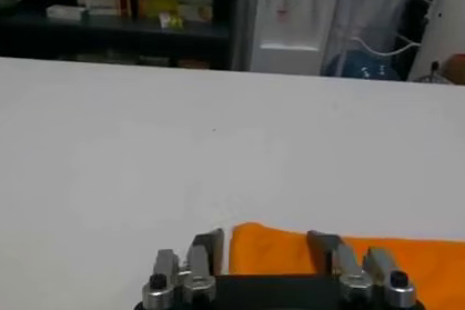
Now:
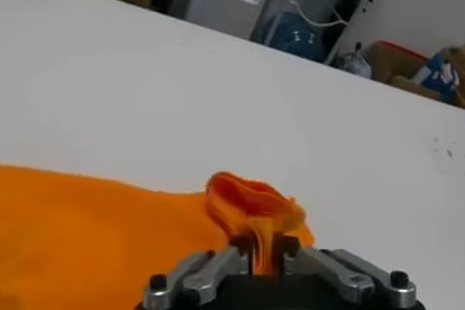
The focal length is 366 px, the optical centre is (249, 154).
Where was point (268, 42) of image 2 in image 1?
hidden
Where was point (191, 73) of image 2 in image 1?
[321, 138]
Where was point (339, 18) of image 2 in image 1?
[408, 41]
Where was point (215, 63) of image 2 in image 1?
[344, 117]
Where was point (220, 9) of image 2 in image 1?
[281, 64]
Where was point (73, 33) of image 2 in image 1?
[161, 121]
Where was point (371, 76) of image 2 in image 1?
hidden
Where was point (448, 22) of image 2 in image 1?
out of view
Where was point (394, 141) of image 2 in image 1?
out of view
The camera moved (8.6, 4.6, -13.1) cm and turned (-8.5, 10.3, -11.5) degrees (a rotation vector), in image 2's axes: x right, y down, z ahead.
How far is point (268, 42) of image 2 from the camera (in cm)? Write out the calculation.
In image 1: hidden, so can't triangulate
Depth ≈ 175.2 cm
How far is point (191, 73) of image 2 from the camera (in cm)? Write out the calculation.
In image 1: (321, 138)
Lens distortion: small
Corrected for the turn = (321, 138) rotated by (8.5, -10.3, 11.5) degrees = (262, 92)
Parallax in x = 262 - 191 = 71 px
Pixels from centre = 262 - 249 = 13 px
Depth = (focal length * move right - pixels from centre * move ahead) / parallax = (366 * 8.6 - 13 * (-13.1)) / 71 = (3147.6 - (-170.3)) / 71 = 3317.9 / 71 = 46.7 cm
